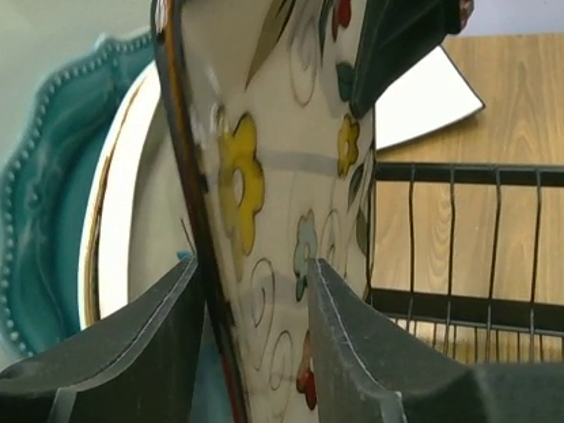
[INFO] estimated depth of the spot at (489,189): 59.6 centimetres
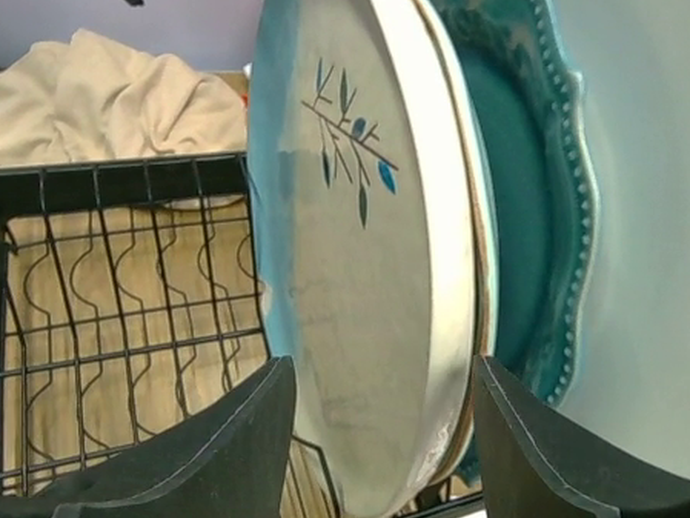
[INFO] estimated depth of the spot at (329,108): 21.6 centimetres
